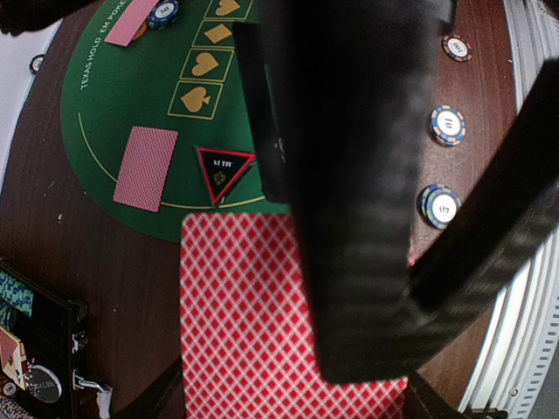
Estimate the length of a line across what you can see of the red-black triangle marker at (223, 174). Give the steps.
Actual size ≈ 4.8 cm
Endpoints: (220, 200), (226, 150)
Size in pixels = √((226 − 220)² + (200 − 150)²) = 50 px
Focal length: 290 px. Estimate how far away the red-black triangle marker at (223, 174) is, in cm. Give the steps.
Depth = focal length × actual size ÷ size in pixels = 290 × 4.8 ÷ 50 = 27.8 cm
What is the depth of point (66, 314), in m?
0.258
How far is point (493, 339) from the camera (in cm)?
25.3
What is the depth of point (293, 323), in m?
0.072
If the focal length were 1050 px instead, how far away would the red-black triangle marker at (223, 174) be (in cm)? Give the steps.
Depth = focal length × actual size ÷ size in pixels = 1050 × 4.8 ÷ 50 = 100.8 cm
